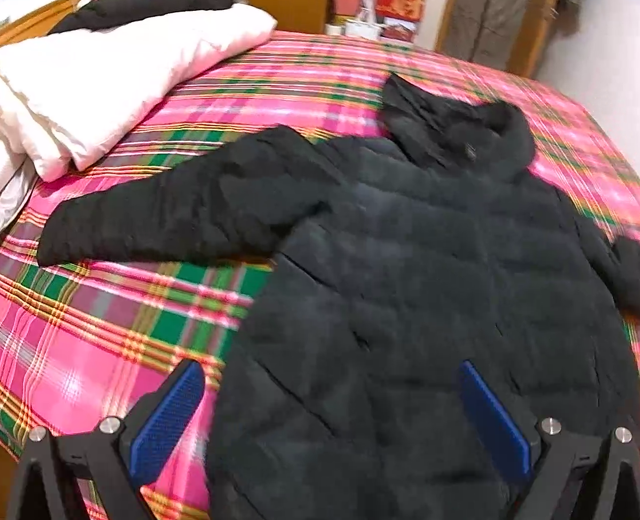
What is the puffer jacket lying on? A plaid bedspread
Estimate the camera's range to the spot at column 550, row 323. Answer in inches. Roughly 9.9 in.
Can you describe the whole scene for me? A black puffer jacket is laid out on a bed covered with a pink, green and yellow plaid spread. A pale, puffy duvet is bunched at the upper left, with something black on top of it. Two black grippers with blue pads reach in from the bottom of the view.
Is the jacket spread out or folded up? Spread out
